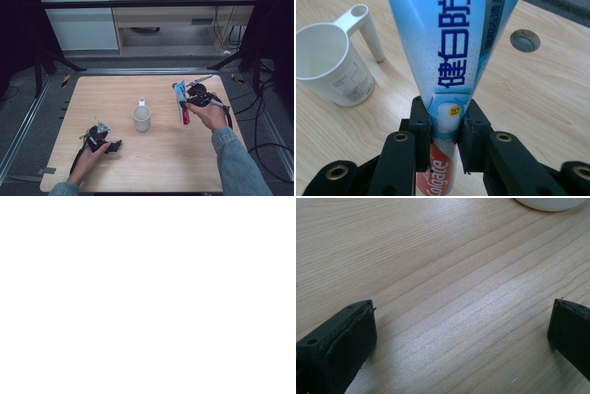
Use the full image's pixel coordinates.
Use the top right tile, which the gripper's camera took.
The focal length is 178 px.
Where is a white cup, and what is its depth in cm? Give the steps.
Pixel: (325, 65)
Opposite edges: (319, 23), (354, 106)
Span in pixels = sqrt((354 - 319)^2 + (106 - 23)^2) = 90 px
Physical span: about 11.3 cm
Depth = focal length * physical span / span in pixels = 178 * 11.3 / 90 = 22.3 cm
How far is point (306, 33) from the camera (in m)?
0.208
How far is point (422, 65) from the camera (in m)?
0.065
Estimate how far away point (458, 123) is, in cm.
8.5
